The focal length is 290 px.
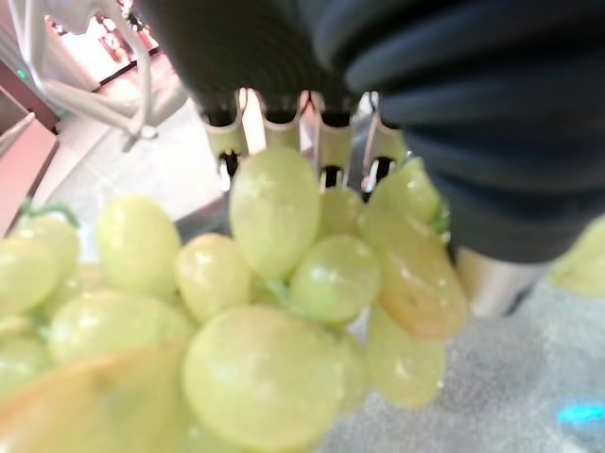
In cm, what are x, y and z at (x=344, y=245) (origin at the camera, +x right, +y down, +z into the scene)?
(0.9, 0.1, 7.8)

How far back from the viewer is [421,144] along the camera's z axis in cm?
6.1

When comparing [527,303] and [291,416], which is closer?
[291,416]

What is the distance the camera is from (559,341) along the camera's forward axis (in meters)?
0.391

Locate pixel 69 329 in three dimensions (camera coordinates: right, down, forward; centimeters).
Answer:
(-4.9, 1.8, 6.1)

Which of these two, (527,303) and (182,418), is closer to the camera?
(182,418)

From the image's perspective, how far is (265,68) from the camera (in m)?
0.070

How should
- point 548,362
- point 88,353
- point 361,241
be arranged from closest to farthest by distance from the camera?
point 88,353 < point 361,241 < point 548,362

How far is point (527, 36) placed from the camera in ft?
0.135

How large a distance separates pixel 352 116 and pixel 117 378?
0.312 feet

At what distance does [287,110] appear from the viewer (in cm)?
9.1

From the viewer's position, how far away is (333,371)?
0.238ft

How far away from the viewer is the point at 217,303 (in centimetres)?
7.3

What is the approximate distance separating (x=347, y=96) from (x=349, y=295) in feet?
0.185

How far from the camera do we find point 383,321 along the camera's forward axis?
7.9 centimetres

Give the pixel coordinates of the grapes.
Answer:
(273,283)

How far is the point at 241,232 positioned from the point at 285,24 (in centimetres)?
4.7

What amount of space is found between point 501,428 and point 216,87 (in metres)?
0.461
